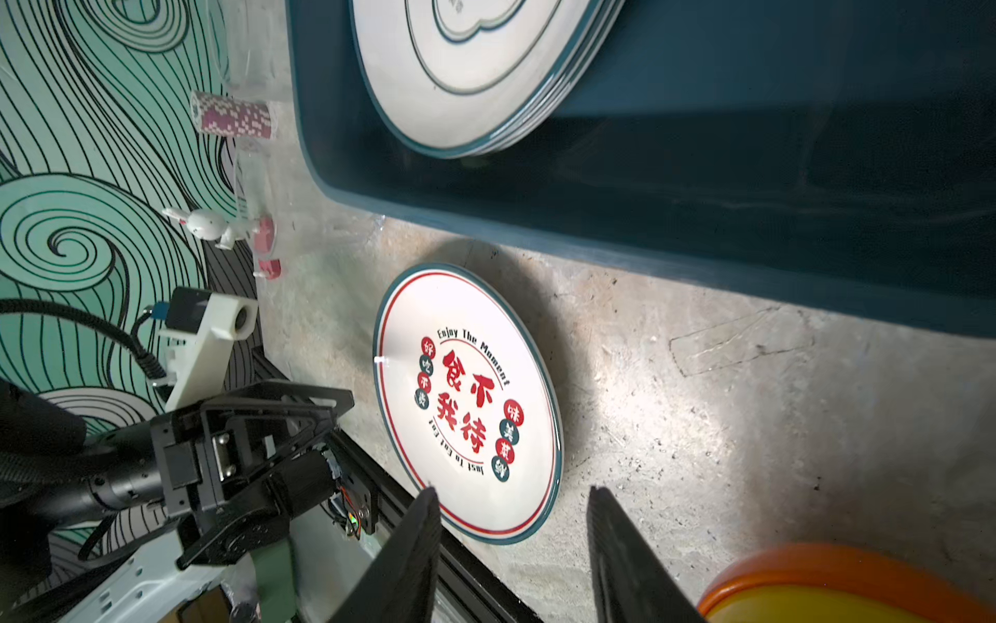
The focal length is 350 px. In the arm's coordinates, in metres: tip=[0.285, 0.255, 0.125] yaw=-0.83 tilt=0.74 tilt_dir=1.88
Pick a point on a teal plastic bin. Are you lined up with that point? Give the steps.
Teal plastic bin: at (700, 161)
Going straight down, the gripper lands at: (651, 375)
Offset right in the image ≈ 0.016 m
Offset up in the image ≈ 0.096 m
Image right, in the arm's axes = (cos(yaw), sin(yaw)) = (cos(-0.83), sin(-0.83)) = (0.675, -0.738)
Image up, in the arm's axes = (-sin(yaw), cos(yaw)) = (0.738, 0.675)
Move = offset right × image right + offset up × image up = 0.016 × (0.675, -0.738) + 0.096 × (0.738, 0.675) = (0.082, 0.053) m
Target = tip + move = (0.285, 0.255) + (0.082, 0.053) = (0.367, 0.308) m
Distance to move = √(0.082² + 0.053²) = 0.098 m
Lined up (within 0.02 m)? 0.098 ≥ 0.02, so no
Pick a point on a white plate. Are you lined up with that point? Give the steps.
White plate: at (469, 401)
Going straight down, the gripper lands at: (651, 375)
Offset right in the image ≈ -0.136 m
Offset up in the image ≈ -0.053 m
Image right, in the arm's axes = (cos(yaw), sin(yaw)) = (cos(-0.83), sin(-0.83)) = (0.675, -0.738)
Image up, in the arm's axes = (-sin(yaw), cos(yaw)) = (0.738, 0.675)
Move = offset right × image right + offset up × image up = -0.136 × (0.675, -0.738) + (-0.053) × (0.738, 0.675) = (-0.131, 0.065) m
Target = tip + move = (0.285, 0.255) + (-0.131, 0.065) = (0.154, 0.320) m
Distance to move = √((-0.131)² + 0.065²) = 0.146 m
Lined up (within 0.02 m)? 0.146 ≥ 0.02, so no
